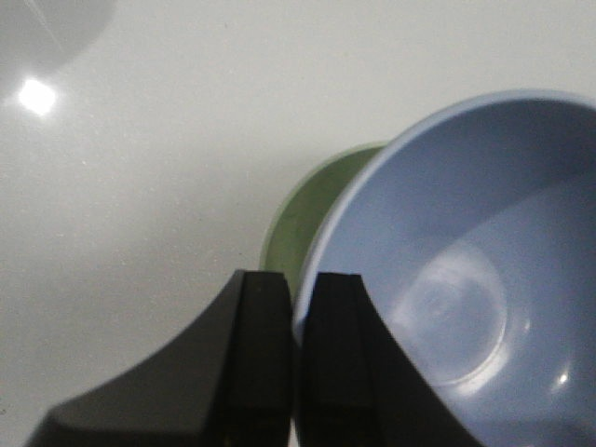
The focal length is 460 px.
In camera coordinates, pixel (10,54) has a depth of 10.6 inches.
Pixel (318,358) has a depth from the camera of 3.3 inches.
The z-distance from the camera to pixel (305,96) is 11.2 inches.
